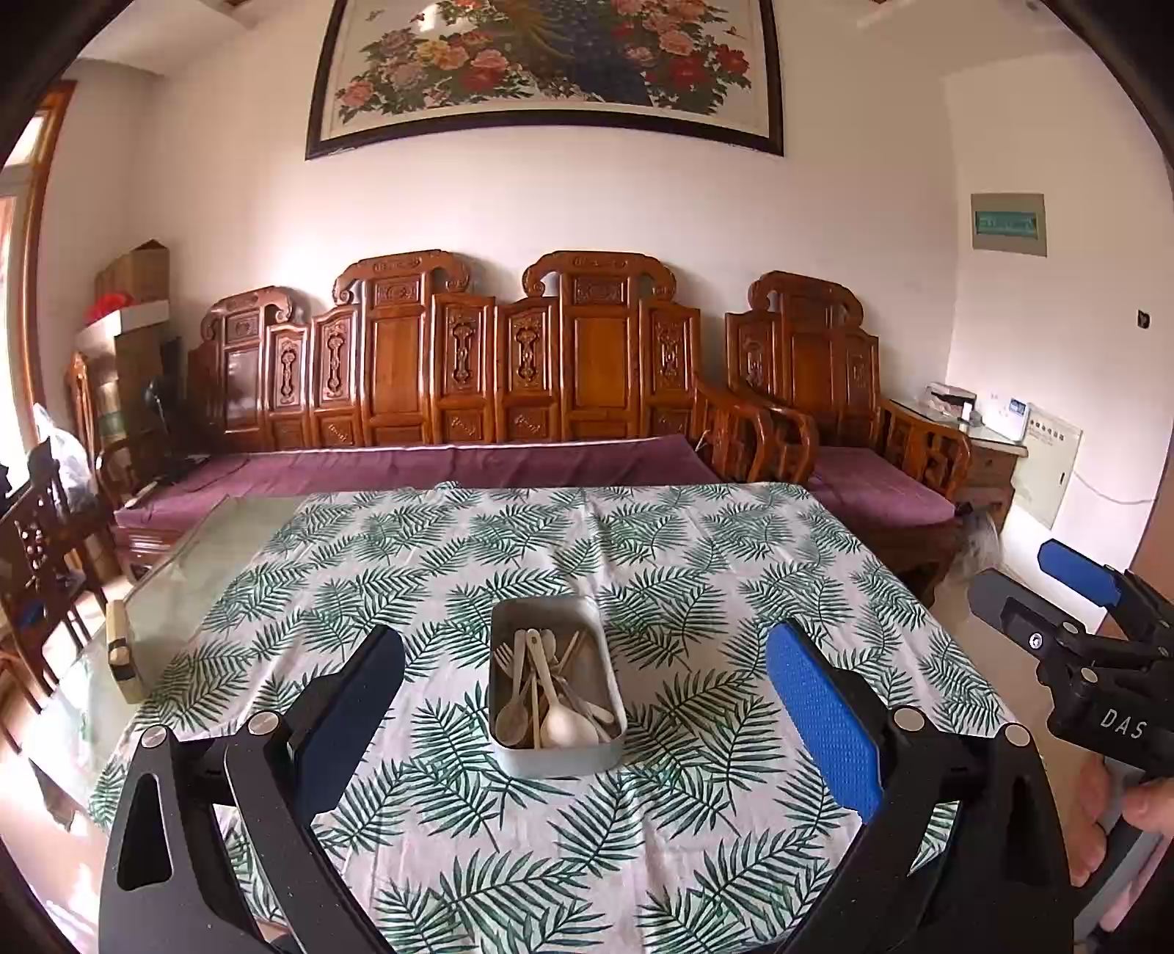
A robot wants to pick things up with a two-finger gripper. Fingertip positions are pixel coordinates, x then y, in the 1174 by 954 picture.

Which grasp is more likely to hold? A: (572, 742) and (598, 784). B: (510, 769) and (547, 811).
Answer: A

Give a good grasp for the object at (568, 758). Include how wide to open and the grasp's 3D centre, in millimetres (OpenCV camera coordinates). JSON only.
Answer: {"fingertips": [[553, 746], [590, 784]], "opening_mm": 52, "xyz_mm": [-13, 232, 346]}

